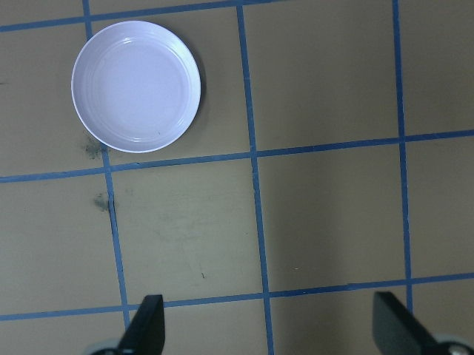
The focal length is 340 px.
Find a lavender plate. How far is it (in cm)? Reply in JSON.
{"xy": [136, 86], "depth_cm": 54.5}
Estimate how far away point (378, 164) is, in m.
0.557
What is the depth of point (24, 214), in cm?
56.8
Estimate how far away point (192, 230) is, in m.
0.569
